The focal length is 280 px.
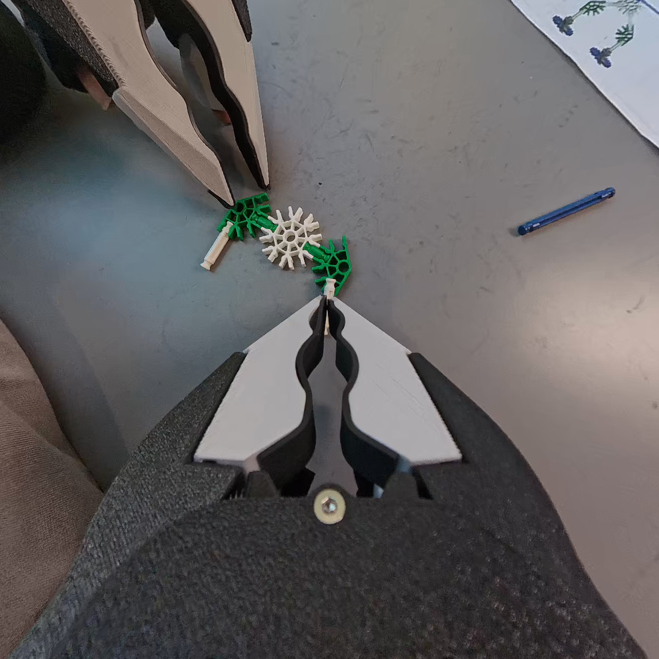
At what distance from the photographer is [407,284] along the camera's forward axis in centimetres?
16.8

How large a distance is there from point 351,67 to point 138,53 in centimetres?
12.8

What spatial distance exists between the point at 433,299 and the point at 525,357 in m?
0.062

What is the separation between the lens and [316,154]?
178mm

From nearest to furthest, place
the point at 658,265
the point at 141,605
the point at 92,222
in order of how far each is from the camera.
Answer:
the point at 141,605 → the point at 658,265 → the point at 92,222

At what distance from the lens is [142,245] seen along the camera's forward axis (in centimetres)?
18.1

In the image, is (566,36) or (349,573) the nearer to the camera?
(349,573)

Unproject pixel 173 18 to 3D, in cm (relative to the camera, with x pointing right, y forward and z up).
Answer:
(-7.3, 13.0, 14.6)

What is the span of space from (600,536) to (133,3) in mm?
332

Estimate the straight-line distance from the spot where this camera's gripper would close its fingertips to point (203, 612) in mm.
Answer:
127

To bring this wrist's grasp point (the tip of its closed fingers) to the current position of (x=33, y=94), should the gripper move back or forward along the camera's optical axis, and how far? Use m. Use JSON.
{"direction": "forward", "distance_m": 0.037}

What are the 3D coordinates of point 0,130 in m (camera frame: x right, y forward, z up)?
(-0.223, 0.187, 0.134)

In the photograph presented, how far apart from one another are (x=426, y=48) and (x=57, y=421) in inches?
12.97

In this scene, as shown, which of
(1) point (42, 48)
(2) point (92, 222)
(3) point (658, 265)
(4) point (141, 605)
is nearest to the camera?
(4) point (141, 605)

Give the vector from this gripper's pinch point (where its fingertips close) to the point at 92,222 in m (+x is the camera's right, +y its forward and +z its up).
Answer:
(-0.158, 0.031, 0.057)

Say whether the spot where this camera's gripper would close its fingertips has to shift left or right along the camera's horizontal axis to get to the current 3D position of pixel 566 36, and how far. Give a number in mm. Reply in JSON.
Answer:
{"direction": "right", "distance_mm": 148}

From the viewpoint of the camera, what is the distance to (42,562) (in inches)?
4.91

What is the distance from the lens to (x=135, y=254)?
0.592ft

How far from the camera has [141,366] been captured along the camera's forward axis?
0.174 m

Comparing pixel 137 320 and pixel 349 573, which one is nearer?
pixel 349 573

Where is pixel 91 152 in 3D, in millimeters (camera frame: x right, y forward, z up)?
(-162, 188, 120)

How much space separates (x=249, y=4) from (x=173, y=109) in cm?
13.7

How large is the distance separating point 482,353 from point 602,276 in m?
0.082

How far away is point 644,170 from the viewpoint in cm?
16.3

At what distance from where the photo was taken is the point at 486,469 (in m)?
0.062

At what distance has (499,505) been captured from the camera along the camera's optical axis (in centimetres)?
5.6
